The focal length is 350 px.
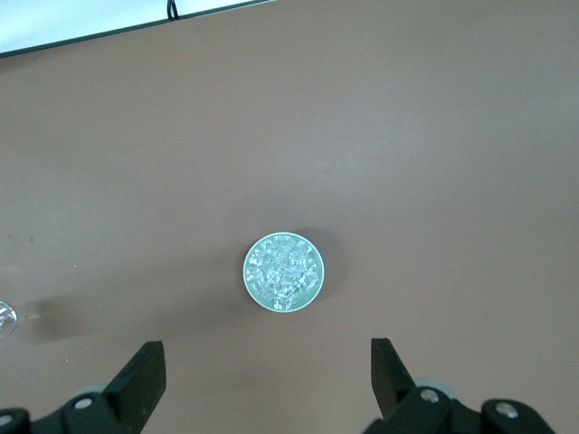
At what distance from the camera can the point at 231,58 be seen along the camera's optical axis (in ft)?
2.000

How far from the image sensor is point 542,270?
2.034 ft

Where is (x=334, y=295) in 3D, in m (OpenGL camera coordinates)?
(0.077, -0.138, -0.630)

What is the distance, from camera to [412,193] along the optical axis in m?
0.617

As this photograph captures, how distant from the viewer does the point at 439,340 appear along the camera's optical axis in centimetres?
63.1

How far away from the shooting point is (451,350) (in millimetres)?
632

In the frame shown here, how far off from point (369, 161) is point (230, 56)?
305 millimetres

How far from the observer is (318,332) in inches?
25.00

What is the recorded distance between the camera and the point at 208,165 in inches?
24.49

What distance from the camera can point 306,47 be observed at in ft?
1.987

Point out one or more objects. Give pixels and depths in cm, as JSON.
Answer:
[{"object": "bowl", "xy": [283, 272], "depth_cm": 60.1}]

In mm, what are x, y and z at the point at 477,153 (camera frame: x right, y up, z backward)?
(325, 115, -610)

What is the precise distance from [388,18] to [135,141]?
493mm

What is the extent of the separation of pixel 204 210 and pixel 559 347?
2.253 ft

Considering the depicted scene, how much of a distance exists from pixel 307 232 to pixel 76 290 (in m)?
0.438
